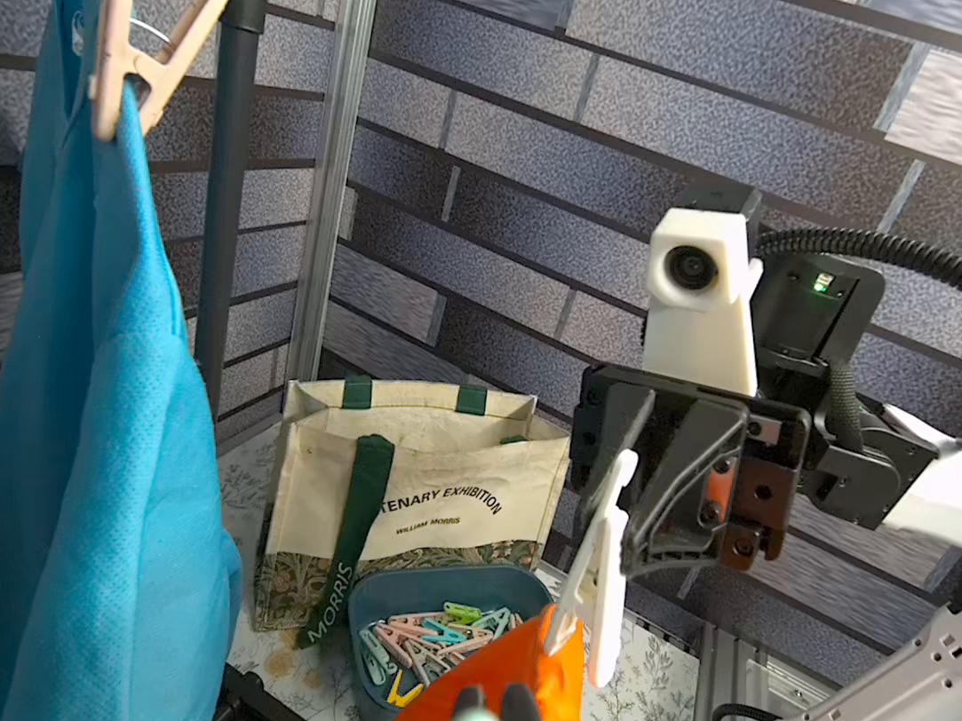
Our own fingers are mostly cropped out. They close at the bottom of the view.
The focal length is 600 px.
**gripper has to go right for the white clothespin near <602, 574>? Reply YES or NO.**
YES

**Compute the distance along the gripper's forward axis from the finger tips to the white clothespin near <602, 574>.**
around 8.4 cm

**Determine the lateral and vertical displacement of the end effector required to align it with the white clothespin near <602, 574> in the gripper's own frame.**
right: 3.8 cm and down: 5.5 cm

